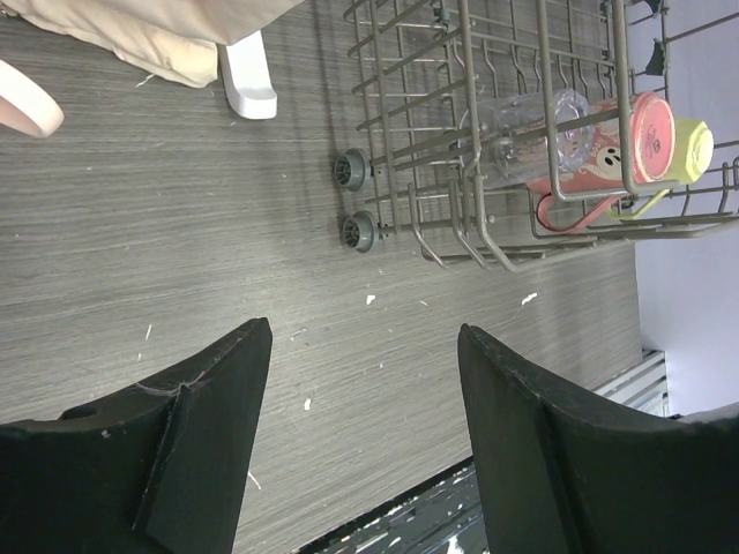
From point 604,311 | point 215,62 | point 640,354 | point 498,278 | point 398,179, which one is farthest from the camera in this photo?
point 640,354

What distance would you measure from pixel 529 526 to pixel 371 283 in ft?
1.081

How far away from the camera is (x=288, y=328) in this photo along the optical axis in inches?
14.29

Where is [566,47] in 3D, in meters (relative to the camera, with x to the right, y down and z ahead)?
(0.258, -0.304, 0.588)

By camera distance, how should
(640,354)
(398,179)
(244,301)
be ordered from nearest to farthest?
1. (244,301)
2. (398,179)
3. (640,354)

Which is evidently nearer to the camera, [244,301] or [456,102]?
[244,301]

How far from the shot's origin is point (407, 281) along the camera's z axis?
43.5 centimetres

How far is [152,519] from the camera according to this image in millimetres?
71

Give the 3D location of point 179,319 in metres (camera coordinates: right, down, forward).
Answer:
(-0.133, 0.028, 0.315)

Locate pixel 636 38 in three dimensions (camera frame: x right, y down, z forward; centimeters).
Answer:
(36.2, -32.6, 60.5)

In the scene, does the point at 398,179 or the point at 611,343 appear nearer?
the point at 398,179

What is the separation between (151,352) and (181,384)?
0.244m

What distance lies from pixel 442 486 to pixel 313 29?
0.449m

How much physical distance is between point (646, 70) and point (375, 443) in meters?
0.597

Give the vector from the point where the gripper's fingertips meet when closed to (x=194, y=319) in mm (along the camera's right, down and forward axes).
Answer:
(-123, 12, 172)

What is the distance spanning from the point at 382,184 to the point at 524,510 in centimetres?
35.4

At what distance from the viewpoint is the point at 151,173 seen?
0.305 m

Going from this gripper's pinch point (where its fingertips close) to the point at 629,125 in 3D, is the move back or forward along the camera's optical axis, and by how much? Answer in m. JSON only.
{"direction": "forward", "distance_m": 0.053}

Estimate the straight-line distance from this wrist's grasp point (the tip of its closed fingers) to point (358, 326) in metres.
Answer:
0.254

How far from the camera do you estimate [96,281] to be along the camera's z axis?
0.286 meters

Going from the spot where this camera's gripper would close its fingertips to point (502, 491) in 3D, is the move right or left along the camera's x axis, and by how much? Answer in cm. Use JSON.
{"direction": "right", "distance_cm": 3.2}

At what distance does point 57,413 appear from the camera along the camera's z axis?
10.78 inches

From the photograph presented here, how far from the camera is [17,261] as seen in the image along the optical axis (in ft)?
0.862

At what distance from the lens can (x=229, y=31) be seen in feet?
0.694

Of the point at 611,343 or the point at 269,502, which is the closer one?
the point at 269,502

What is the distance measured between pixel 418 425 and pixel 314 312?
0.537ft

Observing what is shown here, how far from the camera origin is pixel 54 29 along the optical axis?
0.263 meters
